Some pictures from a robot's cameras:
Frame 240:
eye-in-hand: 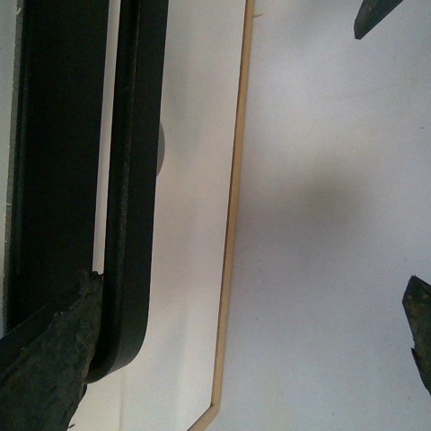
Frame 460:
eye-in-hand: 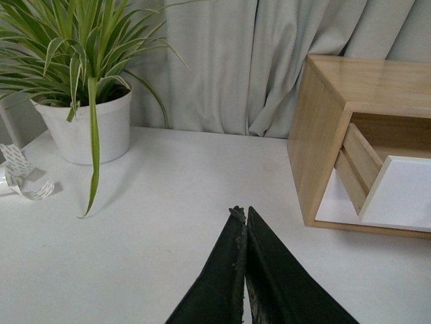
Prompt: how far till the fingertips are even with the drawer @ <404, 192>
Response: ~4.8 inches

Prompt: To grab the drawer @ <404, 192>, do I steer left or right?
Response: right

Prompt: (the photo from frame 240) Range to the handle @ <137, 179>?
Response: ~3.6 inches

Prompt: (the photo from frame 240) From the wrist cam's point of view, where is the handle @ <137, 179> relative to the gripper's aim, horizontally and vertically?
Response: left 1.2 inches, up 1.2 inches

